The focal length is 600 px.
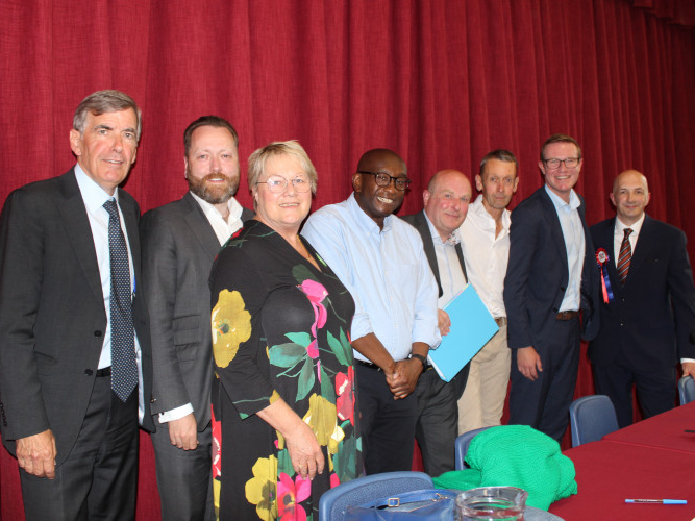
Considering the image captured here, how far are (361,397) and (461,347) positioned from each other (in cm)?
65

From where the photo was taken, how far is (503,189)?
3515 mm

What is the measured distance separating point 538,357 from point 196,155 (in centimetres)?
222

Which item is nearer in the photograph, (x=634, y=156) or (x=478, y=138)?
(x=478, y=138)

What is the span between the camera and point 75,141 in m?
2.13

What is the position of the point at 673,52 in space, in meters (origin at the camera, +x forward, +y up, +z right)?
(6.49, 2.25, 3.54)

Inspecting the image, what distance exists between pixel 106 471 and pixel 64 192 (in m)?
0.98

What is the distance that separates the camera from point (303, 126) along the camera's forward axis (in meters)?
3.31

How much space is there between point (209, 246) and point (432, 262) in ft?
4.14

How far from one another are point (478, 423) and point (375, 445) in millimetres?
916

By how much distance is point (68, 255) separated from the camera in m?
1.94

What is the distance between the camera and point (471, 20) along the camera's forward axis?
14.0 feet

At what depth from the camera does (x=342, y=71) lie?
137 inches

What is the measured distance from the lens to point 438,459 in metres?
2.91

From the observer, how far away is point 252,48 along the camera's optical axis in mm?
3076

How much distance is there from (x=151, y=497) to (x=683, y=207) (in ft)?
20.2

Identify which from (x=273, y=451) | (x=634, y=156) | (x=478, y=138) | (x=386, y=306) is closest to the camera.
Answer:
(x=273, y=451)

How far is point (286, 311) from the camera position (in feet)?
6.24

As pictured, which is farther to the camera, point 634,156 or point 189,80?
point 634,156

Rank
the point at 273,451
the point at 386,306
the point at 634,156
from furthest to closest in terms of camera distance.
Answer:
the point at 634,156 > the point at 386,306 > the point at 273,451

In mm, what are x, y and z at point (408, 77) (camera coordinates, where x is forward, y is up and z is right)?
(3761, 1154, 388)

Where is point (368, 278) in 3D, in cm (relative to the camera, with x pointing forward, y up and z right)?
(262, -8, 9)
